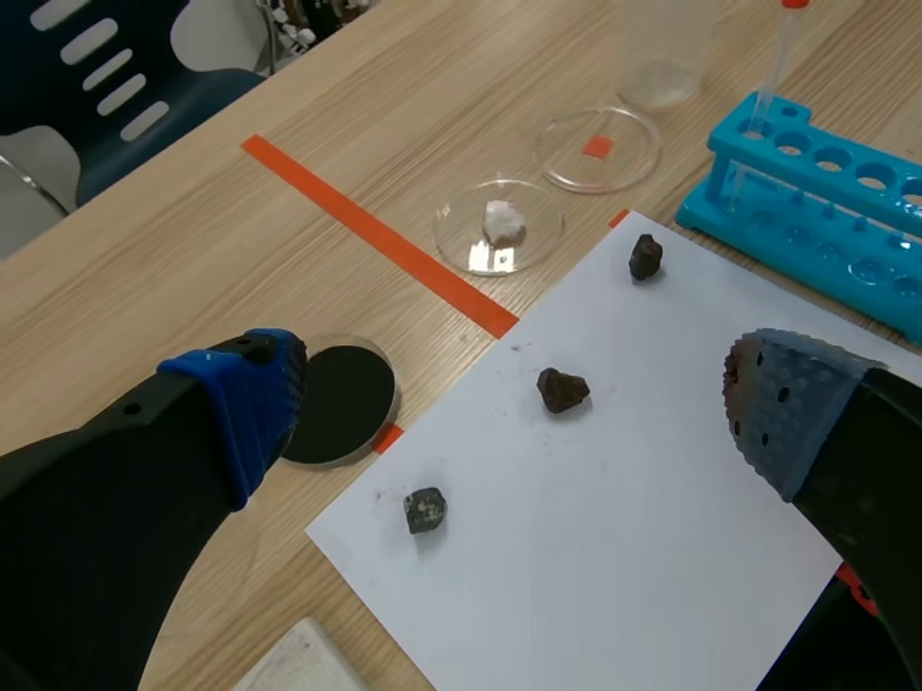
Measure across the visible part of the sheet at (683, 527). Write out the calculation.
Physical size ≈ 21.0 cm
Endpoints: (500, 340), (790, 636)
Apparent size = √((790 - 500)² + (636 - 340)²) = 414 px
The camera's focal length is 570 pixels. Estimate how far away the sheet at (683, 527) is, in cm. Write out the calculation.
Depth = focal length × physical size / apparent size = 570 × 21.0 / 414 = 28.9 cm
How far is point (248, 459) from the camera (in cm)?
9.6
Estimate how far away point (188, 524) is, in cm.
8.3
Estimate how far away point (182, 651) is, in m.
0.288
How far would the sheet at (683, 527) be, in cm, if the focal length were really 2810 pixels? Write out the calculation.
Depth = focal length × physical size / apparent size = 2810 × 21.0 / 414 = 142.5 cm
